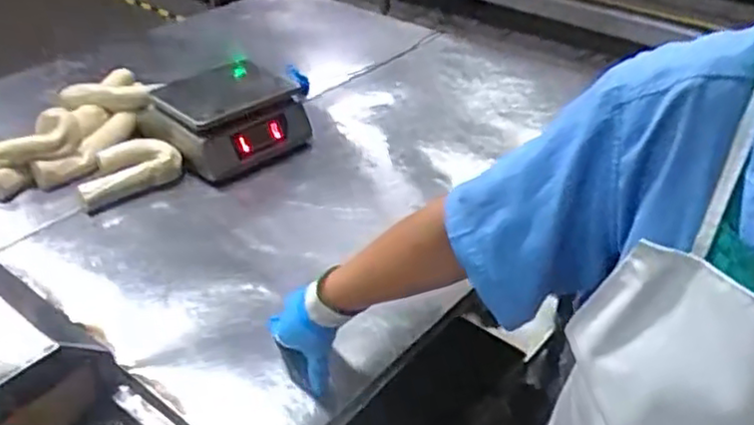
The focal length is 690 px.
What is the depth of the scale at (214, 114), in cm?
126.7
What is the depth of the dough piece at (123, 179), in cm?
115.6
